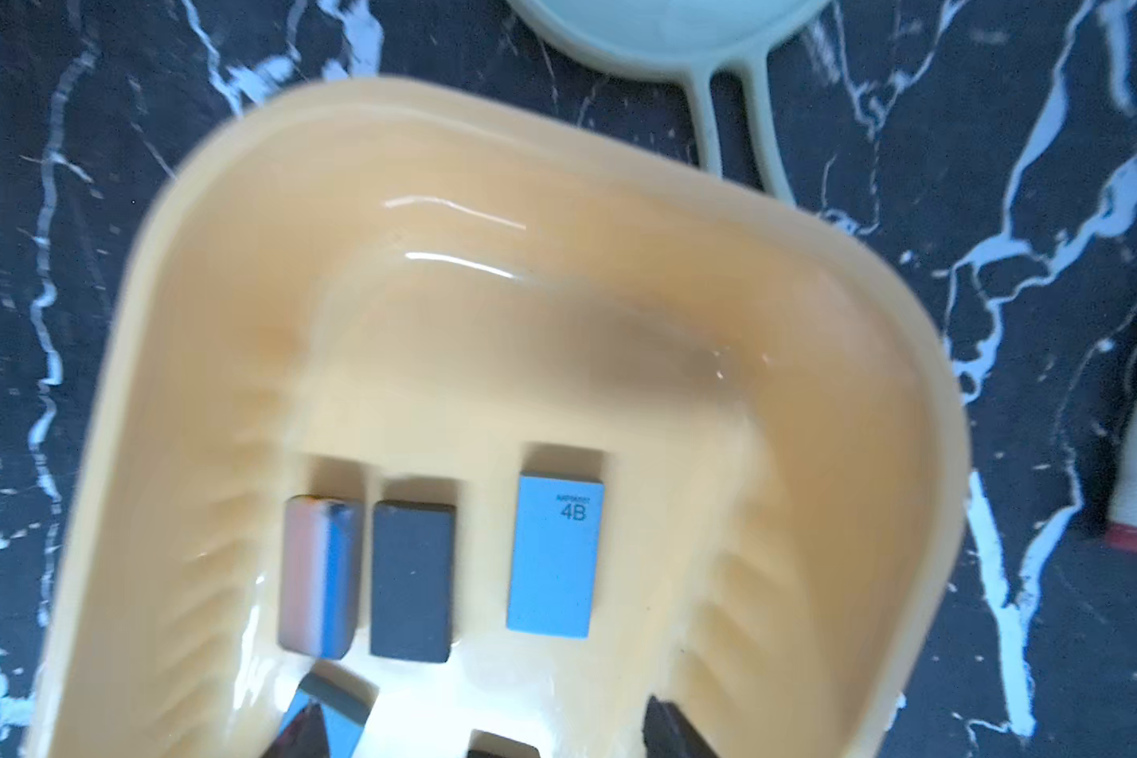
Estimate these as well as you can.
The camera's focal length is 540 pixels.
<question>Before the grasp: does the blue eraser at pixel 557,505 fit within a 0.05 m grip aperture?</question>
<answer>Yes.</answer>
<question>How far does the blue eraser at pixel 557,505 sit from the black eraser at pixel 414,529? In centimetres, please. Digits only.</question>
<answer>4</answer>
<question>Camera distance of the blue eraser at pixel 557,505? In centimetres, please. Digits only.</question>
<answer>16</answer>
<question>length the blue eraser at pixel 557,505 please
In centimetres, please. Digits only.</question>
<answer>4</answer>
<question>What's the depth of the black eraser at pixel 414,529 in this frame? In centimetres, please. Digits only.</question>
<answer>16</answer>
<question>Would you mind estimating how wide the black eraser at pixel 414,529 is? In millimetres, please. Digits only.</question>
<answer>24</answer>
